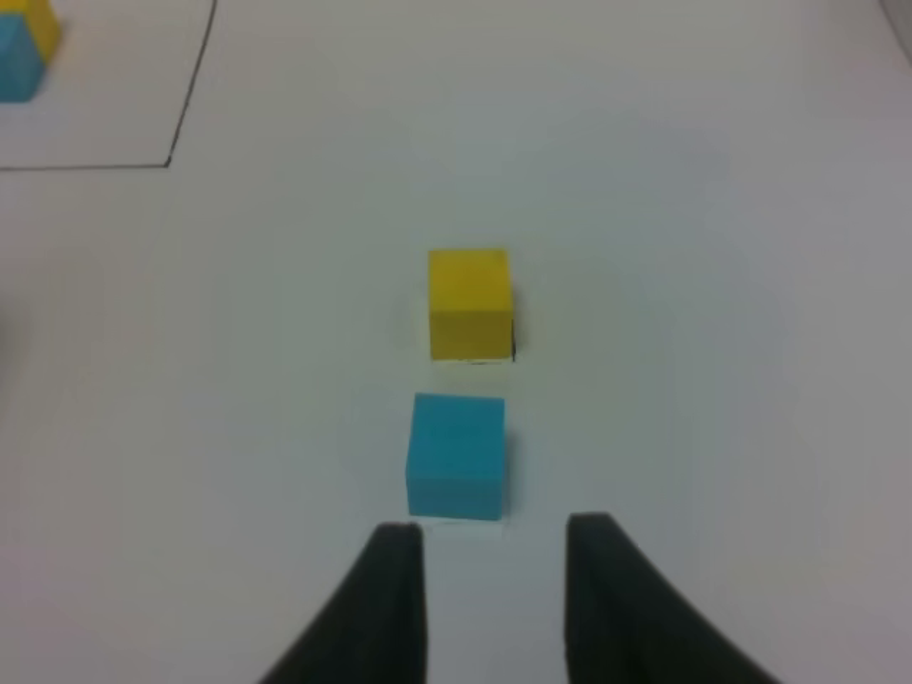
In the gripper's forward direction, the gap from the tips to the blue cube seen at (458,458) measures 0.219 m.
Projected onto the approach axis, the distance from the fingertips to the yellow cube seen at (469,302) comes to 0.293 m.
